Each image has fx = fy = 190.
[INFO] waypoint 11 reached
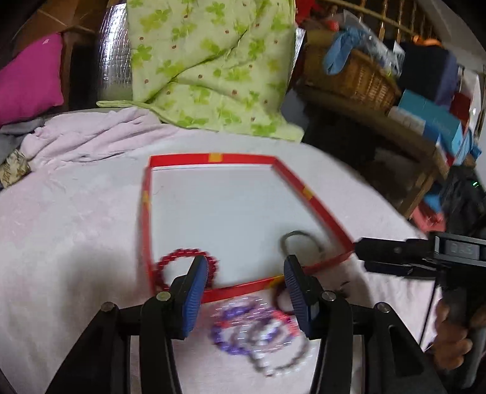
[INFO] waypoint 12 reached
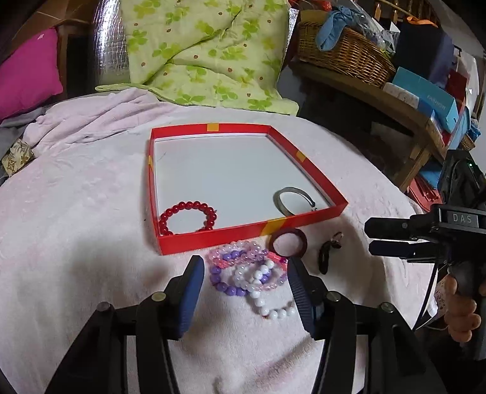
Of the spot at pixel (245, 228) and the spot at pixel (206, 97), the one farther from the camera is the spot at pixel (206, 97).
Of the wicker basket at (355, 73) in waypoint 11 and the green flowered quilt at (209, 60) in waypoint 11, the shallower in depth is the wicker basket.
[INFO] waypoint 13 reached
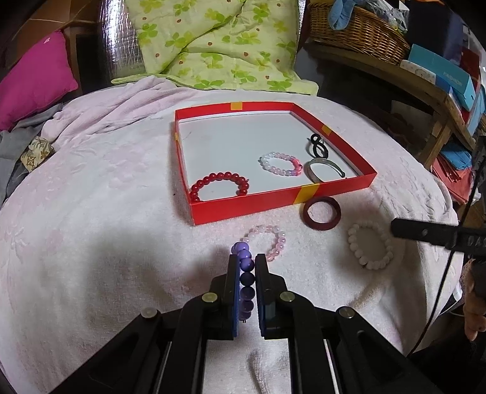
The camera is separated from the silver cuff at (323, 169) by 0.27 m.
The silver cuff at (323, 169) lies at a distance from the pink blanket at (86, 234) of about 0.33 m.
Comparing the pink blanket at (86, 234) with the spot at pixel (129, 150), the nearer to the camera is the pink blanket at (86, 234).
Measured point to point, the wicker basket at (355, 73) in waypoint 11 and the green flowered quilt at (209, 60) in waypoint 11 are 0.61 m apart.
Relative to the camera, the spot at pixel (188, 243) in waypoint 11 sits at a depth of 0.22 m.
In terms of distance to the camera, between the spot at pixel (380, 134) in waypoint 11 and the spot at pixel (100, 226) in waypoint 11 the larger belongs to the spot at pixel (380, 134) in waypoint 11.
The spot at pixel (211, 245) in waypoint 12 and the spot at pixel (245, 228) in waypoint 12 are 0.04 m apart.
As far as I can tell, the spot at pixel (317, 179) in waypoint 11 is 0.47 m from the camera.
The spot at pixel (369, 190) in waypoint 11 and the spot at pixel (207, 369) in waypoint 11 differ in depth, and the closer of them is the spot at pixel (207, 369) in waypoint 11.
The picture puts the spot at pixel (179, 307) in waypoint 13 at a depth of 0.13 m.
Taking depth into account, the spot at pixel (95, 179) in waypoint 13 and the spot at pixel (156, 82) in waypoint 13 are 0.38 m apart.
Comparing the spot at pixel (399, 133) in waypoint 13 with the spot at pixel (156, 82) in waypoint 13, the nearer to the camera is the spot at pixel (156, 82) in waypoint 13.
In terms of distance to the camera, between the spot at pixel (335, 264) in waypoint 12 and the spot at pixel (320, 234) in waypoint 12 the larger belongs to the spot at pixel (320, 234) in waypoint 12.
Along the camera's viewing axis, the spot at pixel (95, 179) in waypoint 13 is 0.23 m out.
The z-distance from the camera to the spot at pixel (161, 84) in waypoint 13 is 0.47 m.
